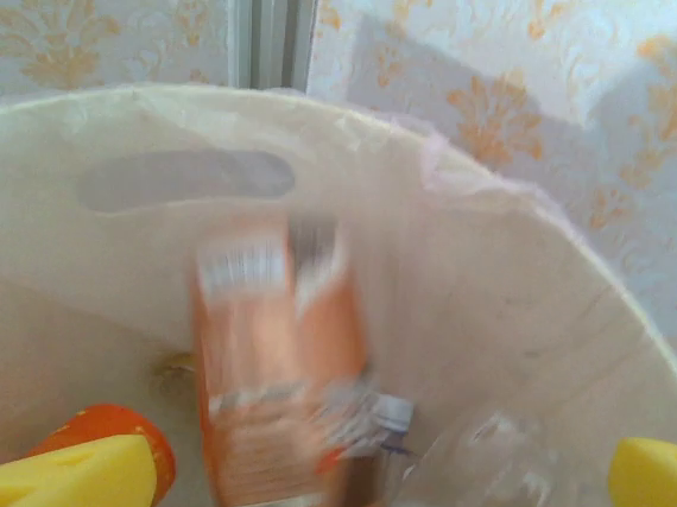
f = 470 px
**Question:** How far does the orange cap at [107, 422] sit to either side of the jaws? I need it in centimetres. Use signs: + is right.
**Answer:** -12.3

**Question:** find the forward offset of the orange cap at [107, 422] from the fingertips along the approach axis
I need it in centimetres.
**Answer:** 9.0

